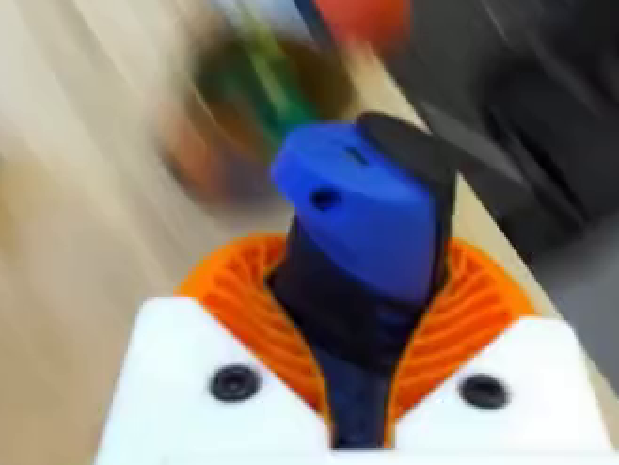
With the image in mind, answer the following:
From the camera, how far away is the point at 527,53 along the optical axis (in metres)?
1.54

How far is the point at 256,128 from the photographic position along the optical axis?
0.47 m

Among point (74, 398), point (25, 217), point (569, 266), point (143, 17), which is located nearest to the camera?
point (74, 398)

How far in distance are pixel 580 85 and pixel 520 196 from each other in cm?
29.6

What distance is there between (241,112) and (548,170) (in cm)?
116.6

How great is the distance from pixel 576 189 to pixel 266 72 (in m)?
1.15

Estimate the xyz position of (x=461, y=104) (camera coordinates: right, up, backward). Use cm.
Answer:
(50.4, 42.4, -222.9)

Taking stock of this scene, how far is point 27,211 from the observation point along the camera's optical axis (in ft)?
1.49

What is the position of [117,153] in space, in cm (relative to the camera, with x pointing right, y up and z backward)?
(-13.8, 5.8, -50.4)

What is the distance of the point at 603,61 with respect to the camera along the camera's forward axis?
1.59 metres

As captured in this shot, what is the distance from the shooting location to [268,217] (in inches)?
21.06

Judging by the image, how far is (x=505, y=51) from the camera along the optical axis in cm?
158.0

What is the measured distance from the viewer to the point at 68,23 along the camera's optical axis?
0.55 metres

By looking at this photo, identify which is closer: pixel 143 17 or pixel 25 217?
pixel 25 217

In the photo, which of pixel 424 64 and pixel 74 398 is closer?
pixel 74 398

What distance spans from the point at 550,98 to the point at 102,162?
1.26 m

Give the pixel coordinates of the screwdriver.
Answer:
(367, 228)

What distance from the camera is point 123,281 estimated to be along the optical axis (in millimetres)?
459
